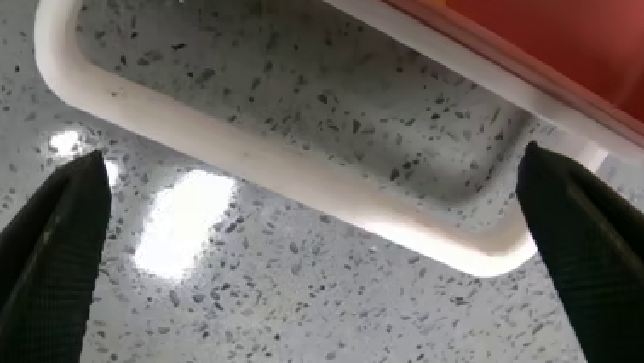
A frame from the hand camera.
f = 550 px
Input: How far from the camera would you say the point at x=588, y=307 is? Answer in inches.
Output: Approx. 4.0 inches
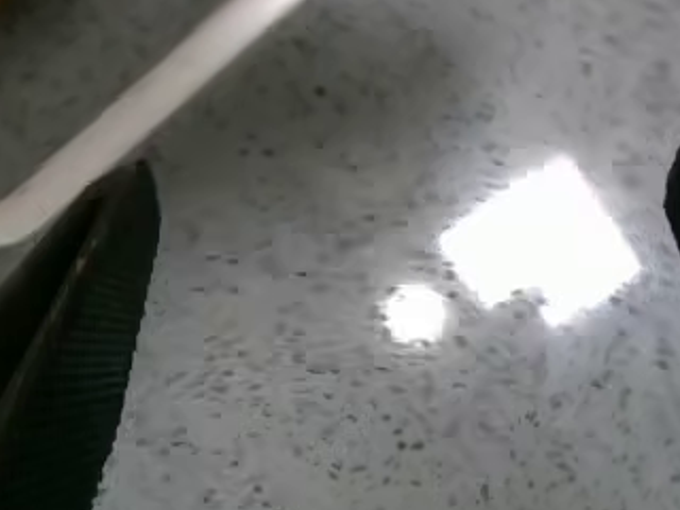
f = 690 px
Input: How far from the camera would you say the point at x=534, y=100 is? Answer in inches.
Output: Approx. 7.6 inches
